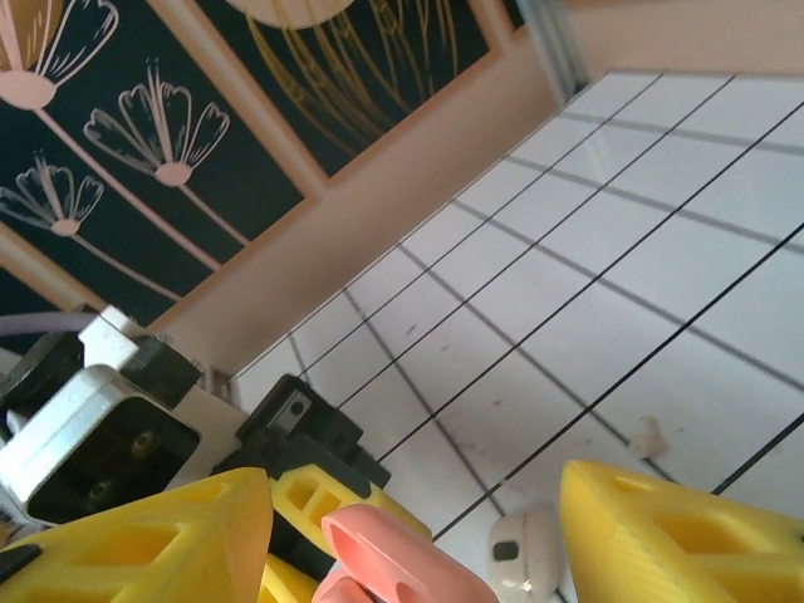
Along the tool axis, the pink case at 386,559 sits beyond the tool tip by 11 millimetres.
For a straight-on approach to the pink case at 386,559, shift the end effector 6 millimetres to the left and 34 millimetres down.
